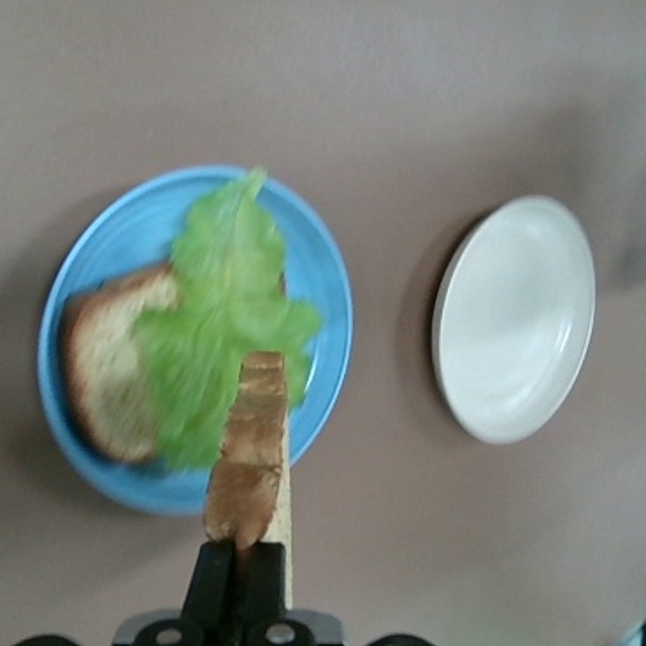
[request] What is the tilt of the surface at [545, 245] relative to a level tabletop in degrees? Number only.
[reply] 22
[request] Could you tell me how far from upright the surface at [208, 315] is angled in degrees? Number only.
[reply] 58
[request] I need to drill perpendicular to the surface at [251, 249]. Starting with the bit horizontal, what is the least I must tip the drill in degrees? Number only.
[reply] 71
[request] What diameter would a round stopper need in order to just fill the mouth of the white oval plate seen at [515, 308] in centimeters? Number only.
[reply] 18.7
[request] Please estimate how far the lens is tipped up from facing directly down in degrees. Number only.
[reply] 39
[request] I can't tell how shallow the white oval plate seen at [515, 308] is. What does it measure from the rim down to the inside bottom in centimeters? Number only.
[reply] 1.8
